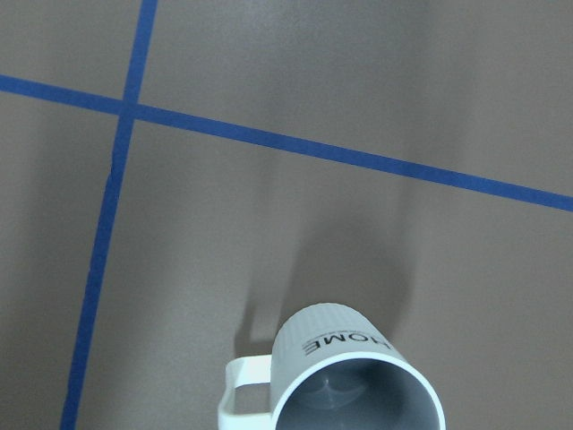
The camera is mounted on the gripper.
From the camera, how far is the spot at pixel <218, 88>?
27.6 cm
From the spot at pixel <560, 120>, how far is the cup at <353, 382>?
23.5 cm
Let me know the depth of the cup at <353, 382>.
28.7 cm
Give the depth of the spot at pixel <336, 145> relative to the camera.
28.3 cm
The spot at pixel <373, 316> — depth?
29.0 cm
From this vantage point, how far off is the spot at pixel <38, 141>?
27.0 cm
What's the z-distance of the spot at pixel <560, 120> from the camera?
29.1 cm
